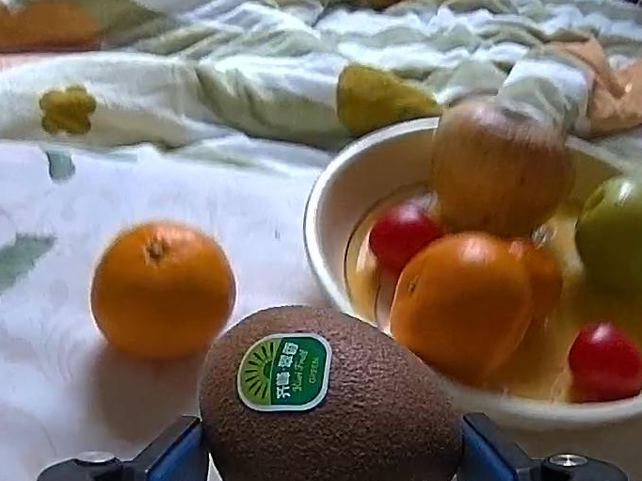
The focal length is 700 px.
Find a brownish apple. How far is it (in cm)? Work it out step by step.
Pixel: (498, 170)
Edges: (430, 159), (571, 176)
Apparent size = √((571 - 430)² + (176 - 159)²) = 142 px
True size ≈ 6.7 cm
Distance from the camera = focal length · true size / apparent size = 700 · 6.7 / 142 = 33.0 cm
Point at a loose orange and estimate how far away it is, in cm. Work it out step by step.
Pixel: (164, 288)
Edges: (90, 290), (235, 290)
Apparent size = 235 - 90 = 145 px
True size ≈ 5.7 cm
Distance from the camera = focal length · true size / apparent size = 700 · 5.7 / 145 = 27.5 cm
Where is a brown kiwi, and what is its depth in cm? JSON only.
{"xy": [333, 424], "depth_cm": 12.5}
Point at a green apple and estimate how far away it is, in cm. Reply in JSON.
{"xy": [630, 236], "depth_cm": 29.9}
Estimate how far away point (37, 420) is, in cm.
25.5
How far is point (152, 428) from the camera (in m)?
0.258
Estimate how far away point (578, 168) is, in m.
0.368
